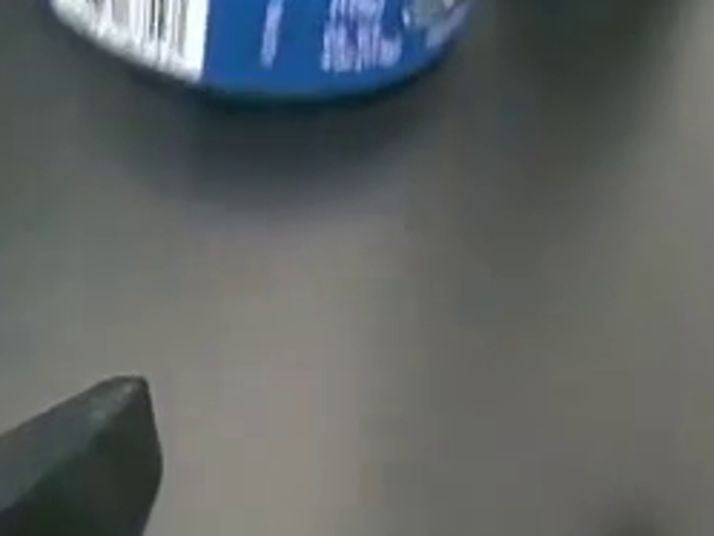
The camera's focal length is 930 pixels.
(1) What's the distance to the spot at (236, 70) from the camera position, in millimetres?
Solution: Around 144mm.
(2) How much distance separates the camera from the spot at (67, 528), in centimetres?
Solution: The spot at (67, 528) sits about 8.4cm away.
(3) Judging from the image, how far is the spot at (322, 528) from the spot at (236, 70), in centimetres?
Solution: Around 7.3cm, point to point.
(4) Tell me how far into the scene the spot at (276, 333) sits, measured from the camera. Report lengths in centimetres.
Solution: Depth: 11.9cm.
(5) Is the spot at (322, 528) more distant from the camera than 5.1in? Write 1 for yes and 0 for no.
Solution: 0
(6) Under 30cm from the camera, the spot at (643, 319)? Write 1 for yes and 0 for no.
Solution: 1
